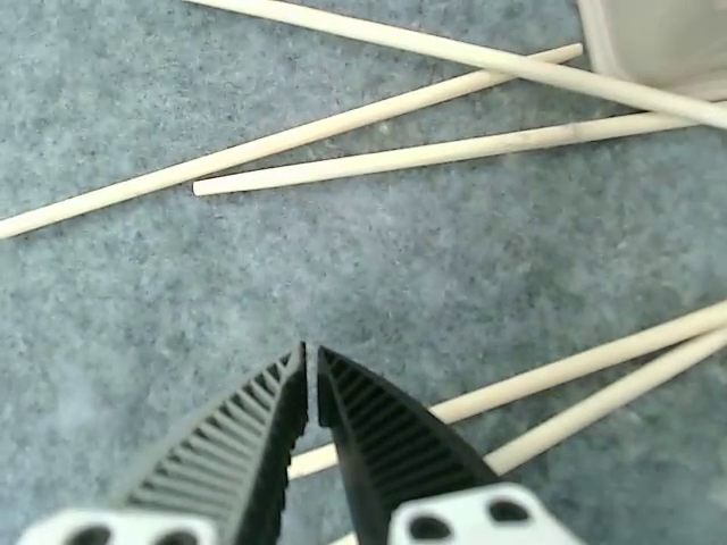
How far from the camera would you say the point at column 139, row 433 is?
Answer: 155 mm
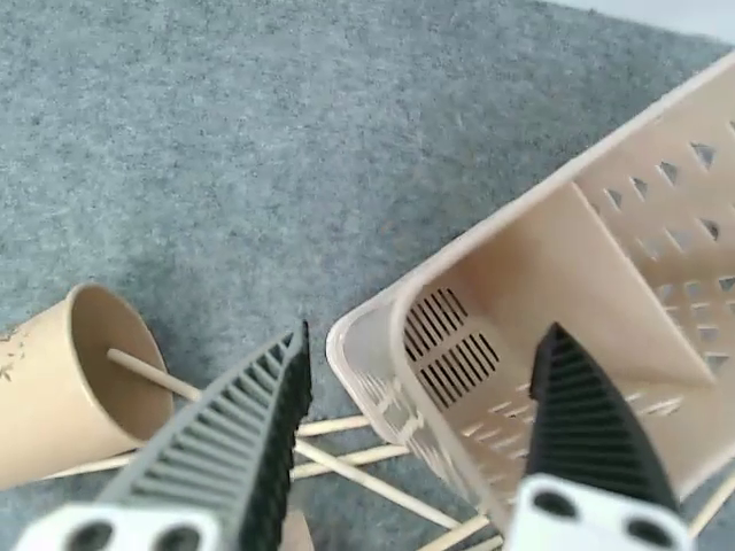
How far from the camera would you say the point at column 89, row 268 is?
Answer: 258 mm
